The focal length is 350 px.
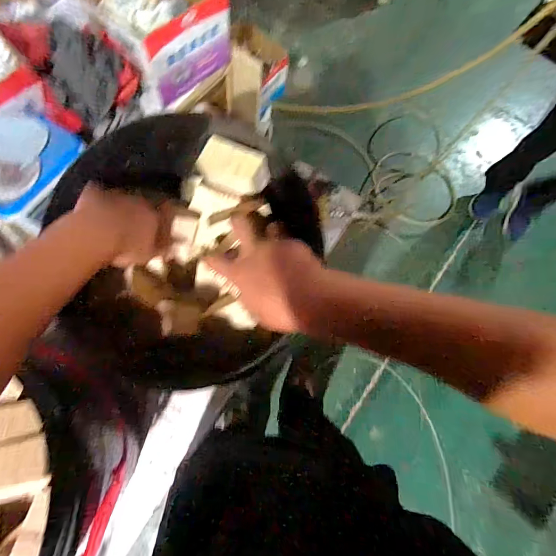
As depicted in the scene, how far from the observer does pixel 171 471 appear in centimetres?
67.0

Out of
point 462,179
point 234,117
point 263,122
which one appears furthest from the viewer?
point 462,179

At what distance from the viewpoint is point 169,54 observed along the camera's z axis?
76.9 cm

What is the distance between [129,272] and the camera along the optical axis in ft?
1.460

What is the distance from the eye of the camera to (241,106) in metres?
1.118

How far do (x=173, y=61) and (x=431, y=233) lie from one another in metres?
1.468

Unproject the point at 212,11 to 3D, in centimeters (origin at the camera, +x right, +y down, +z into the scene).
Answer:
(-15.7, -63.1, 76.7)

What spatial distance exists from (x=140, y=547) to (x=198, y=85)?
104.8 cm

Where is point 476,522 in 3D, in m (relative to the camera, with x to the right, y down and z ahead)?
(0.185, 0.229, 0.367)

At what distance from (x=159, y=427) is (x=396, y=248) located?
1.345m

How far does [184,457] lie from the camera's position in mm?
678

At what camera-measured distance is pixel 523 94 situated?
6.229ft

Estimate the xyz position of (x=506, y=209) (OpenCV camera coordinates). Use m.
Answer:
(1.022, -0.314, 1.644)

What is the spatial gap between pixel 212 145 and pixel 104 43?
599mm

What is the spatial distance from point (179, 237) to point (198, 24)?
0.610m

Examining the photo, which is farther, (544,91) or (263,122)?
(544,91)

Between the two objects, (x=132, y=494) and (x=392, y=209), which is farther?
(x=392, y=209)

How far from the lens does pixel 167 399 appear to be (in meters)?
0.716

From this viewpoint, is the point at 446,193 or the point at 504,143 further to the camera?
the point at 504,143

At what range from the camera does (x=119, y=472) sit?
482mm

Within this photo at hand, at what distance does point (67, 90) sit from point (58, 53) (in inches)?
4.28

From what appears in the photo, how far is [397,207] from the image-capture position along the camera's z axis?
172.2 centimetres

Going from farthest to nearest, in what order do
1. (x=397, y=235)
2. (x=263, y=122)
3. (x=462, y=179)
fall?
(x=462, y=179)
(x=397, y=235)
(x=263, y=122)
